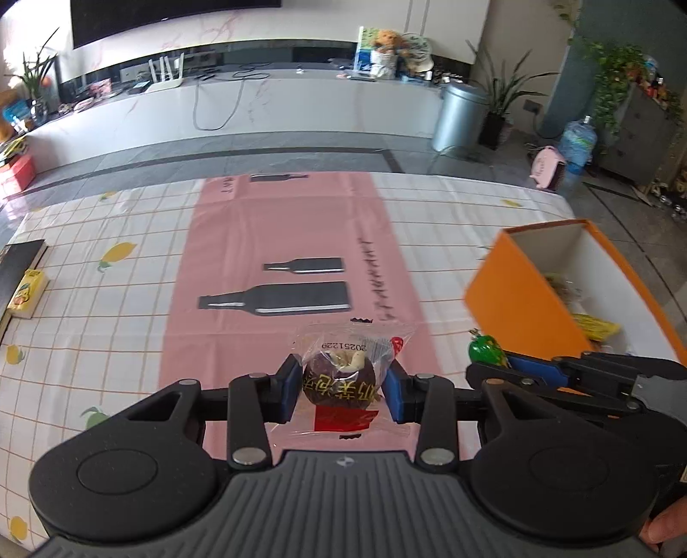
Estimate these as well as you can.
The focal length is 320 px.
(1) How far does the pink runner seen at (x=279, y=241) lie from the point of view of this shot?
A. 423 mm
B. 860 mm
Solution: A
(2) In this picture, how far from the camera is the spot at pixel (x=163, y=210)?
A. 289 mm
B. 440 mm
Solution: B
(3) Tell me how far it is between the bench seen at (x=107, y=309) and the pink runner seen at (x=279, y=241).
A. 249 mm
B. 541 mm
Solution: A
(4) Which is nearer in depth, the bench seen at (x=107, y=309) or the spot at pixel (x=275, y=15)?
A. the bench seen at (x=107, y=309)
B. the spot at pixel (x=275, y=15)
Solution: A
(5) For this photo, is the spot at pixel (x=501, y=416) or the spot at pixel (x=534, y=66) closer to the camera?
A. the spot at pixel (x=501, y=416)
B. the spot at pixel (x=534, y=66)
Solution: A
(6) Check: the spot at pixel (x=281, y=92) nearer than 940 mm to camera?
A. No
B. Yes
Solution: A
(7) How far does the spot at pixel (x=244, y=186) lie from the point of view of this shot?
A. 928 mm
B. 497 mm
Solution: B
